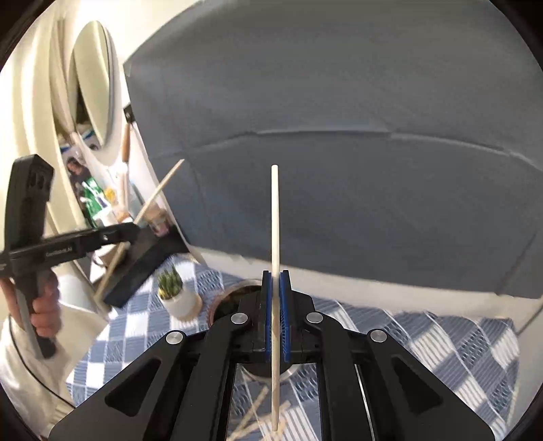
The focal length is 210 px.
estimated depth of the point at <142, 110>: 40.7 centimetres.
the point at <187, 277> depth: 53.3 centimetres.
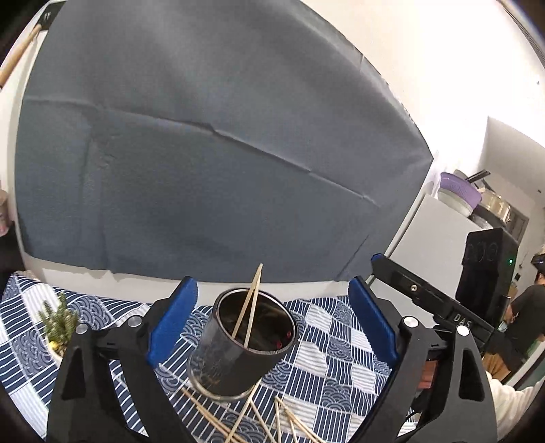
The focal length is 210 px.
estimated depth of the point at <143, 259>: 34.9 centimetres.
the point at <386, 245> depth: 78.6 centimetres.
